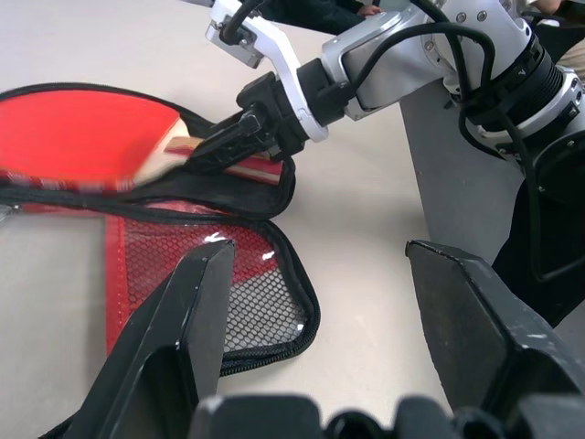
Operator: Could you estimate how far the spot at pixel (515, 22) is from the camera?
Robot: The spot at pixel (515, 22) lies at roughly 21.1 cm from the camera.
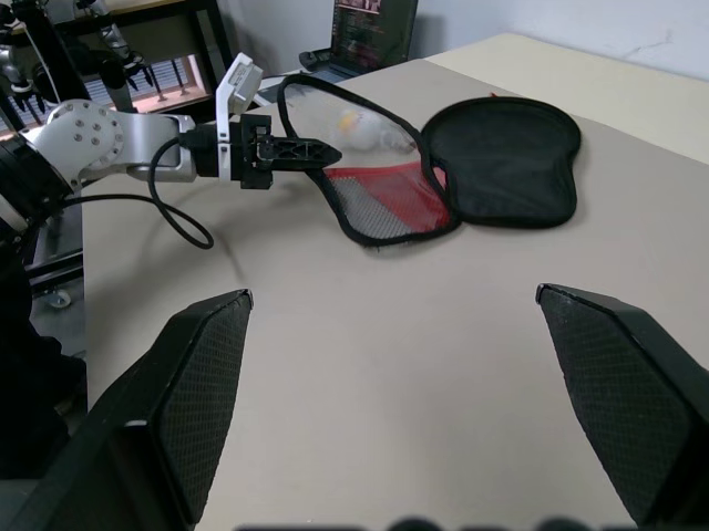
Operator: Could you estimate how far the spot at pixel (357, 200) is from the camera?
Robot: The spot at pixel (357, 200) lies at roughly 44.5 cm from the camera.
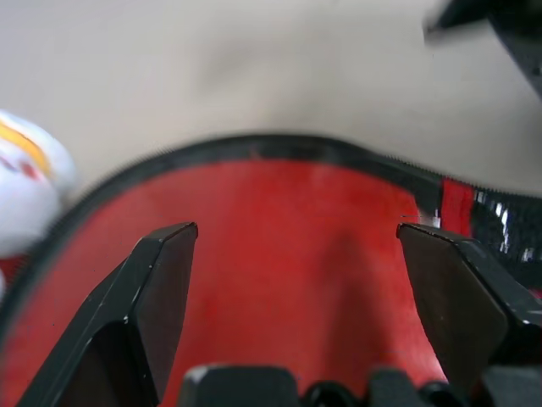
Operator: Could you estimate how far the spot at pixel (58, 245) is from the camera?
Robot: The spot at pixel (58, 245) lies at roughly 15.3 cm from the camera.
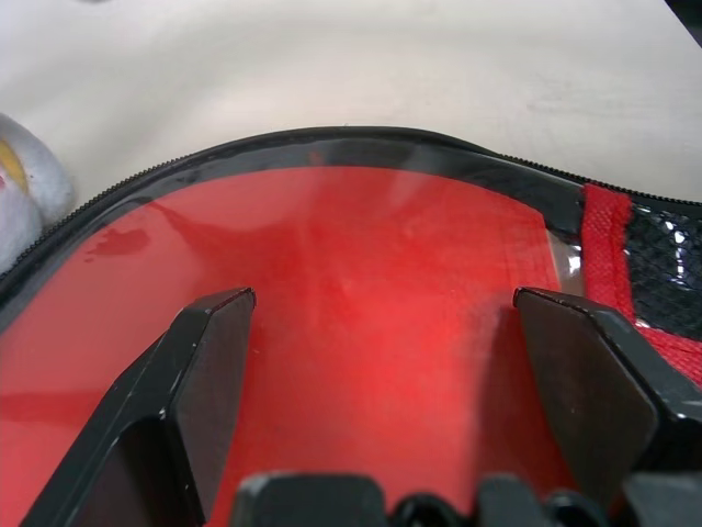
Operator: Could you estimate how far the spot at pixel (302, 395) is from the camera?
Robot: The spot at pixel (302, 395) lies at roughly 10.1 cm from the camera.
